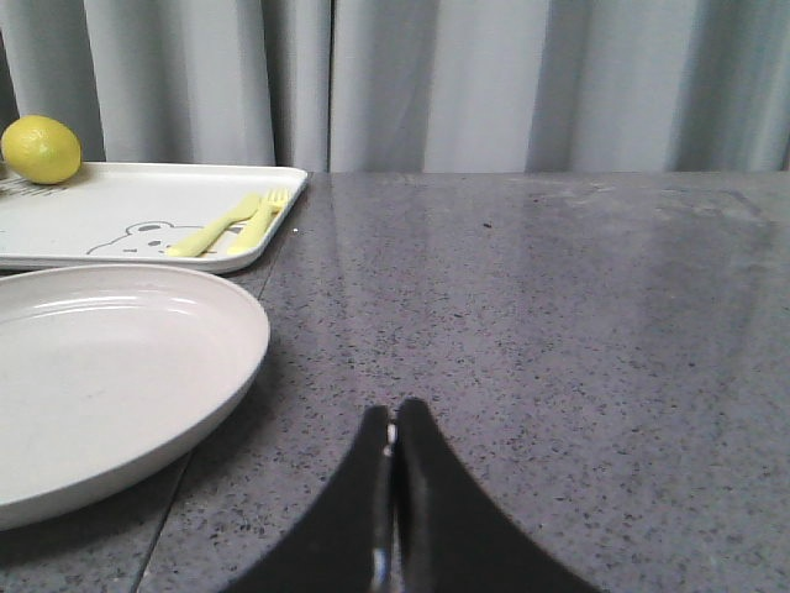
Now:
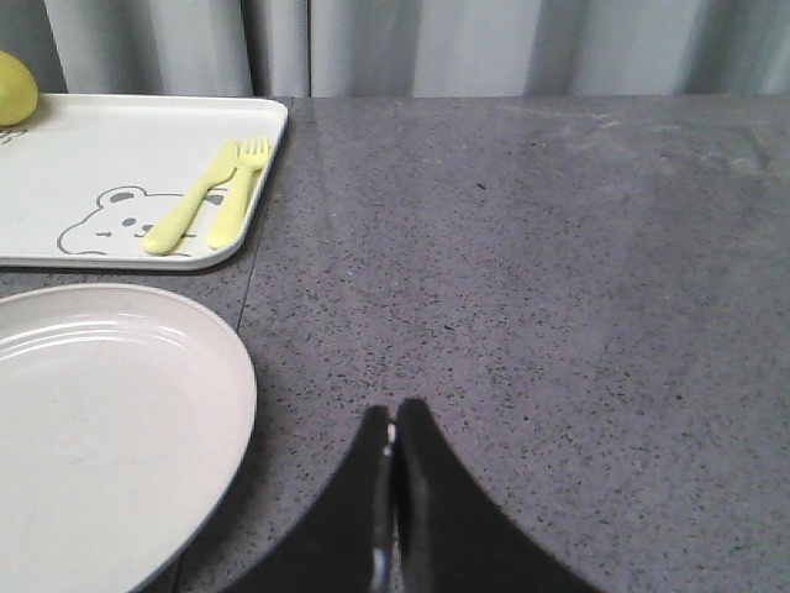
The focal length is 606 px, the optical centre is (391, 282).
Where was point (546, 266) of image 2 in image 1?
[552, 276]
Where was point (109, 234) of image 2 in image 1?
[135, 250]
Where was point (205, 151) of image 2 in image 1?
[229, 201]
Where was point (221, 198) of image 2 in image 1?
[241, 229]
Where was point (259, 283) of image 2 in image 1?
[275, 285]
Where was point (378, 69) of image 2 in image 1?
[390, 149]
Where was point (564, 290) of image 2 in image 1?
[571, 292]
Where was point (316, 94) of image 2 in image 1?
[334, 170]
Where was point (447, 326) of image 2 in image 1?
[456, 314]
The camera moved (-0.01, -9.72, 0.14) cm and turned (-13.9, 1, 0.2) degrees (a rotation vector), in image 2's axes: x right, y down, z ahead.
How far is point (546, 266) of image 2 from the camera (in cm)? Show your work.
Same point in image 1: (552, 276)
Lens distortion: small
Without the rotation = (552, 276) rotated by (13.9, -1, -0.2) degrees = (545, 125)
Disparity in y = 125 - 266 = -141 px
Pixels from centre = 125 - 282 = -157 px
Depth = (focal length × move down - pixels from centre × move ahead) / disparity = (606 × (-9.72) - (-157) × 0.14) / (-141) = (-5890.32 - (-21.98)) / (-141) = -5868.34 / (-141) = 41.6 cm
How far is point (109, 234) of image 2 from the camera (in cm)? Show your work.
Same point in image 1: (135, 250)
Lens distortion: small
Without the rotation = (135, 250) rotated by (13.9, -1, -0.2) degrees = (110, 98)
Disparity in y = 98 - 234 = -136 px
Pixels from centre = 98 - 282 = -184 px
Depth = (focal length × move down - pixels from centre × move ahead) / disparity = (606 × (-9.72) - (-184) × 0.14) / (-136) = (-5890.32 - (-25.76)) / (-136) = -5864.56 / (-136) = 43.1 cm
